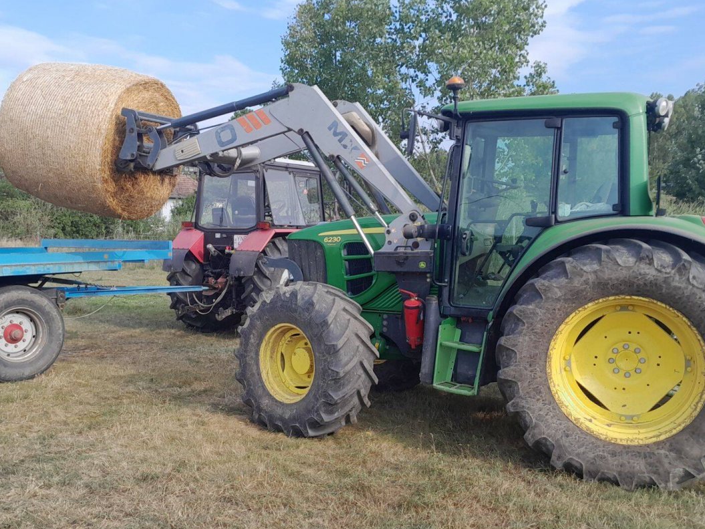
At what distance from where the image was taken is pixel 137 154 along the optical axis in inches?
249

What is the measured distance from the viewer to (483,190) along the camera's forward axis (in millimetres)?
4320

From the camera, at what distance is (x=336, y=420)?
437 cm

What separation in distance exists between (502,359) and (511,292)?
440 millimetres

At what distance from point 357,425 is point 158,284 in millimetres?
10541

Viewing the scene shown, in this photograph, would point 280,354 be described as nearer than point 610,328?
No

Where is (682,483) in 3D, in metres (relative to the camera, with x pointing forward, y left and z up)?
(3.40, -1.61, -1.07)

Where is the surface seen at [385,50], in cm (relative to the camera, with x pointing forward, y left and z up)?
(1650, -78, 501)

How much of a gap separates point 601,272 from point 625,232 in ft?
1.00

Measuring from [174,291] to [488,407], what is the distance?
4.04 m

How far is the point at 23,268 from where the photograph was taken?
19.8ft

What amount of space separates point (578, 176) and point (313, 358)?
203cm

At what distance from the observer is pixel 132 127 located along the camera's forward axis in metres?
6.19

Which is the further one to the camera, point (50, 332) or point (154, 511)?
point (50, 332)

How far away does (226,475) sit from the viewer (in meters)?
3.70

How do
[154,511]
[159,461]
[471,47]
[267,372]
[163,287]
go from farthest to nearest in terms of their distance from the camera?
[471,47], [163,287], [267,372], [159,461], [154,511]

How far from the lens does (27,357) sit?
601 cm

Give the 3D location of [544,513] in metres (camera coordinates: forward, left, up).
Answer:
(3.22, -0.89, -1.15)

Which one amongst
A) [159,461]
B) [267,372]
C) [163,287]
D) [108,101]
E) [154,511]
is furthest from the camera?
[163,287]

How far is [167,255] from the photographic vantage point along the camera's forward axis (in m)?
7.20

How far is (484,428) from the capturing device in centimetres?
458

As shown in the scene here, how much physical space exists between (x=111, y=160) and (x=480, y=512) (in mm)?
4565
